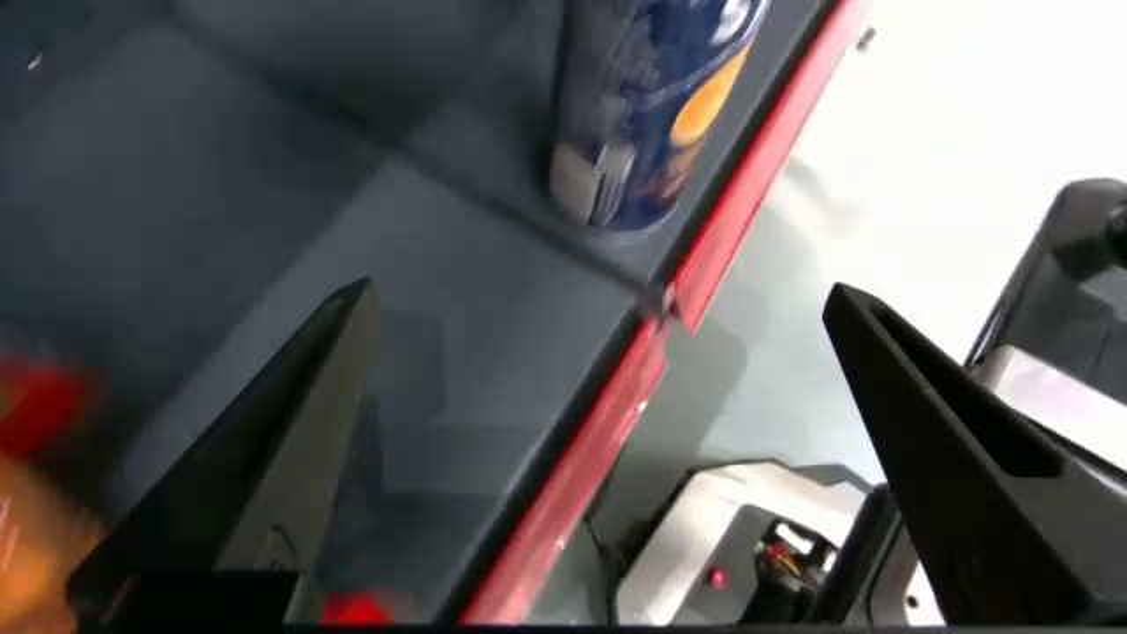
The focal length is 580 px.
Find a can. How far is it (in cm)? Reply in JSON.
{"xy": [652, 51], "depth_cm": 17.6}
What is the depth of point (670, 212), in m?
0.278
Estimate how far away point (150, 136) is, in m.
0.273
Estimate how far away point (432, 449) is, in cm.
23.2
